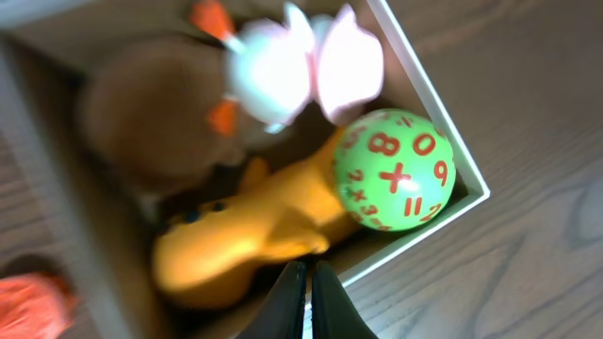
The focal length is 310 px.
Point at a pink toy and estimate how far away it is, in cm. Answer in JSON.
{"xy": [302, 61], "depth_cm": 16.3}
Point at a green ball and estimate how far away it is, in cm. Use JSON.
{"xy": [394, 169], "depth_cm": 13.8}
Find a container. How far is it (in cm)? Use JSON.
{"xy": [101, 230], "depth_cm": 15.1}
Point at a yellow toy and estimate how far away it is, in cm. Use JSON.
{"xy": [275, 224], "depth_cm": 16.7}
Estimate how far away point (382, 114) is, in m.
0.153
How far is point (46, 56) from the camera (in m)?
0.169
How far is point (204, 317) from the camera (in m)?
0.181
